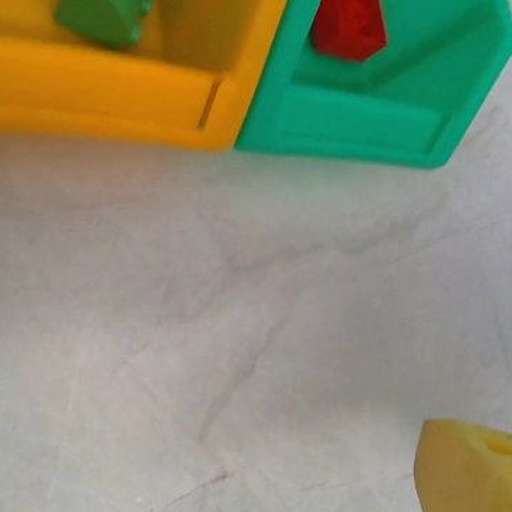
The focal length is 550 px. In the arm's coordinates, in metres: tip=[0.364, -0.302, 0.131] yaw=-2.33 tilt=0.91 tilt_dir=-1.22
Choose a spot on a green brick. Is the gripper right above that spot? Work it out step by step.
Green brick: at (103, 0)
Where the gripper would land: (41, 443)
Error right in the image ≈ 0.000 m
Error up in the image ≈ 0.153 m
Image right, in the arm's axes = (cos(yaw), sin(yaw)) = (cos(-2.33), sin(-2.33)) = (-0.688, -0.725)
Image up, in the arm's axes = (-sin(yaw), cos(yaw)) = (0.725, -0.688)
Move = error right × image right + error up × image up = 0.000 × (-0.688, -0.725) + 0.153 × (0.725, -0.688) = (0.111, -0.105) m
Target = tip + move = (0.364, -0.302) + (0.111, -0.105) = (0.475, -0.407) m
Distance to move = √(0.111² + (-0.105)²) = 0.153 m
Lined up (within 0.02 m)? 0.153 ≥ 0.02, so no
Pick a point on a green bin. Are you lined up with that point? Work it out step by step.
Green bin: at (362, 122)
Where the gripper would land: (41, 443)
Error right in the image ≈ 0.109 m
Error up in the image ≈ 0.126 m
Image right, in the arm's axes = (cos(yaw), sin(yaw)) = (cos(-2.33), sin(-2.33)) = (-0.688, -0.725)
Image up, in the arm's axes = (-sin(yaw), cos(yaw)) = (0.725, -0.688)
Move = error right × image right + error up × image up = 0.109 × (-0.688, -0.725) + 0.126 × (0.725, -0.688) = (0.016, -0.166) m
Target = tip + move = (0.364, -0.302) + (0.016, -0.166) = (0.380, -0.468) m
Distance to move = √(0.016² + (-0.166)²) = 0.167 m
Lined up (within 0.02 m)? 0.167 ≥ 0.02, so no
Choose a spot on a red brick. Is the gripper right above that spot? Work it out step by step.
Red brick: at (348, 10)
Where the gripper would land: (41, 443)
Error right in the image ≈ 0.121 m
Error up in the image ≈ 0.198 m
Image right, in the arm's axes = (cos(yaw), sin(yaw)) = (cos(-2.33), sin(-2.33)) = (-0.688, -0.725)
Image up, in the arm's axes = (-sin(yaw), cos(yaw)) = (0.725, -0.688)
Move = error right × image right + error up × image up = 0.121 × (-0.688, -0.725) + 0.198 × (0.725, -0.688) = (0.060, -0.224) m
Target = tip + move = (0.364, -0.302) + (0.060, -0.224) = (0.424, -0.526) m
Distance to move = √(0.060² + (-0.224)²) = 0.232 m
Lined up (within 0.02 m)? 0.232 ≥ 0.02, so no
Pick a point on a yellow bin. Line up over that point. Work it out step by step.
Yellow bin: at (39, 80)
Where the gripper would land: (41, 443)
Error right in the image ≈ -0.022 m
Error up in the image ≈ 0.105 m
Image right, in the arm's axes = (cos(yaw), sin(yaw)) = (cos(-2.33), sin(-2.33)) = (-0.688, -0.725)
Image up, in the arm's axes = (-sin(yaw), cos(yaw)) = (0.725, -0.688)
Move = error right × image right + error up × image up = -0.022 × (-0.688, -0.725) + 0.105 × (0.725, -0.688) = (0.091, -0.056) m
Target = tip + move = (0.364, -0.302) + (0.091, -0.056) = (0.455, -0.358) m
Distance to move = √(0.091² + (-0.056)²) = 0.107 m
Lined up before the move (within 0.02 m)? 0.107 ≥ 0.02, so no
